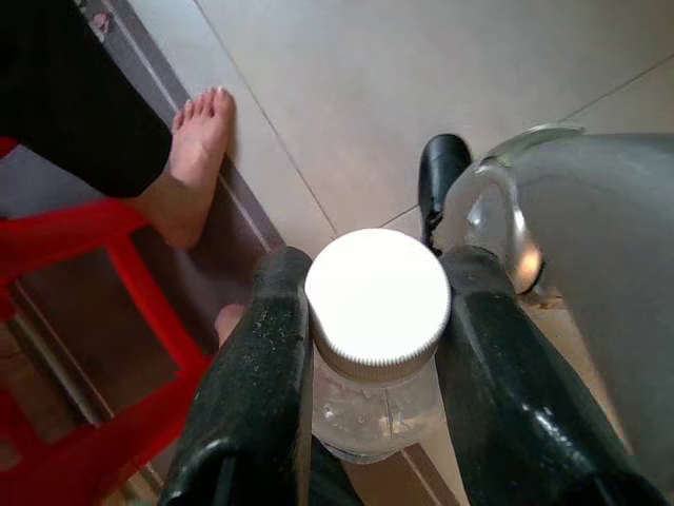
[request] Determine whether the white cap seen at (377, 289) is located at a distance greater than 40 millimetres from the camera.
[reply] Yes.
[request] Would you say the spot at (309, 151) is behind the spot at (337, 324), depth-wise, from the camera's view?
[reply] Yes.
[request] The spot at (223, 93) — depth? Don't use digits.
[reply] Six hundred thirty-four millimetres.
[request] How far is the spot at (317, 46) beyond the spot at (114, 142) as seen from the camera? Don't use digits.
[reply] One hundred eighty-five millimetres.
[request] Please determine whether the spot at (102, 397) is closer to the camera than the spot at (185, 337).
[reply] No.
[request] Q: distance between the spot at (114, 142) and the white cap seen at (377, 289)? Don't use digits.
[reply] Four hundred twenty-four millimetres.
